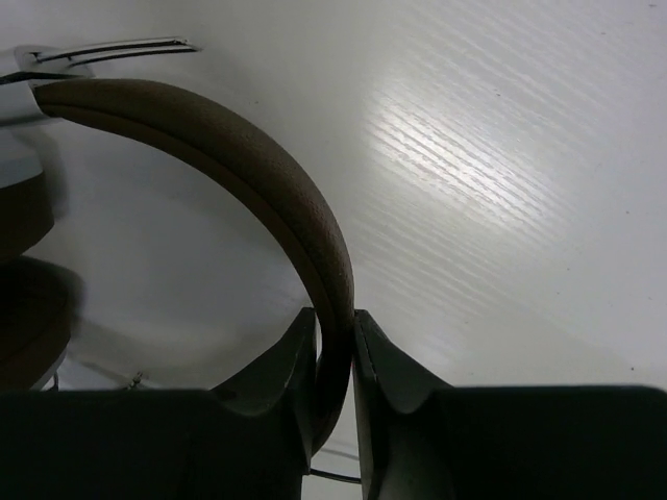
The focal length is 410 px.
Input: State whether the brown headband @ 170,119 appears left or right of the gripper. Use a full sentence.
Output: To line up with the brown headband @ 170,119, the gripper must shift left.
